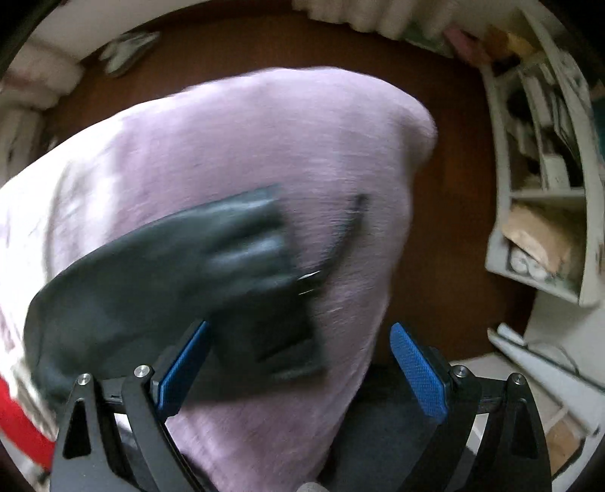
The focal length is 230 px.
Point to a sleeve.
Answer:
(170, 273)

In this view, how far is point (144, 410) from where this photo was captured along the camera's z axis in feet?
0.159

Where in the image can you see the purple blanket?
(265,144)
